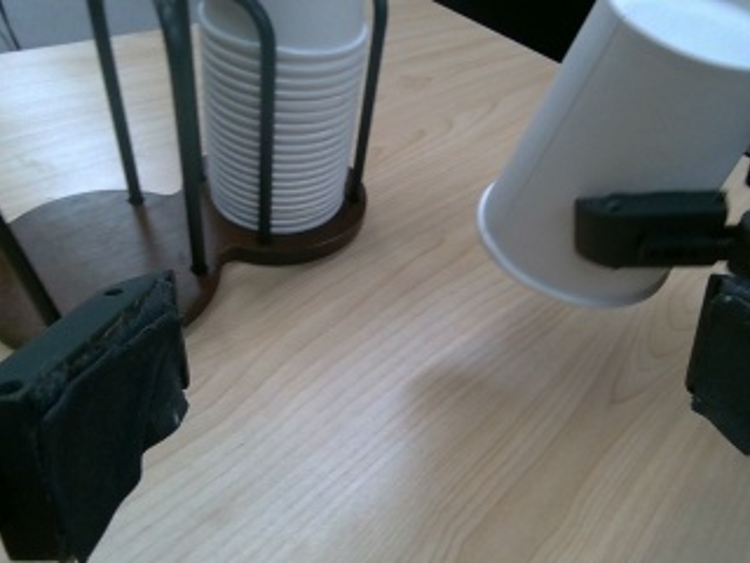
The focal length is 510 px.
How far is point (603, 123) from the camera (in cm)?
14.5
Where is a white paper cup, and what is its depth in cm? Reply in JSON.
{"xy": [678, 69], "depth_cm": 12.8}
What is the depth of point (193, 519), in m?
0.18
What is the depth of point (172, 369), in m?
0.08
